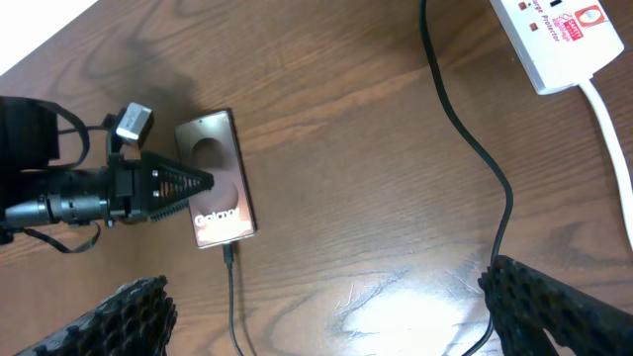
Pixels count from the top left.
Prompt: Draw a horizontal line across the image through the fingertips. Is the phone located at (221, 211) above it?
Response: Yes.

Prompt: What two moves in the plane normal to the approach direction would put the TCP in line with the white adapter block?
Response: Shift it 21.6cm to the right and 6.4cm up.

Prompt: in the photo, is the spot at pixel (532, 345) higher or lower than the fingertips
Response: In the photo, the spot at pixel (532, 345) appears lower than the fingertips.

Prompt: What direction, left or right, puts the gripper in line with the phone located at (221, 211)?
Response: Left, no doubt.

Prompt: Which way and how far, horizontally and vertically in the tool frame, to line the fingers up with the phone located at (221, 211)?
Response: Move 12.1cm to the left and 14.0cm down.

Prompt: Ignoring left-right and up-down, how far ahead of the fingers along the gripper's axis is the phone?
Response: Approximately 28.4cm.

